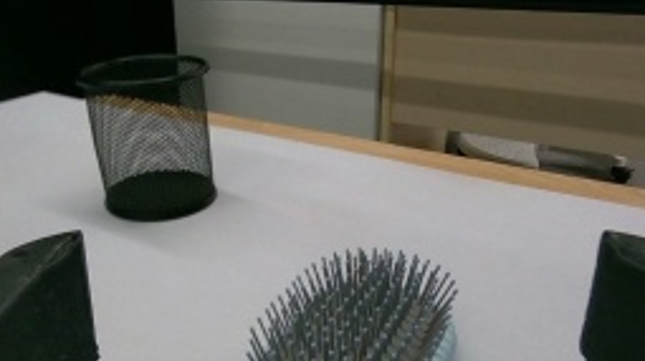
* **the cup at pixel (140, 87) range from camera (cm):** 34.0
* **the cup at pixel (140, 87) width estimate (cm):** 7.6
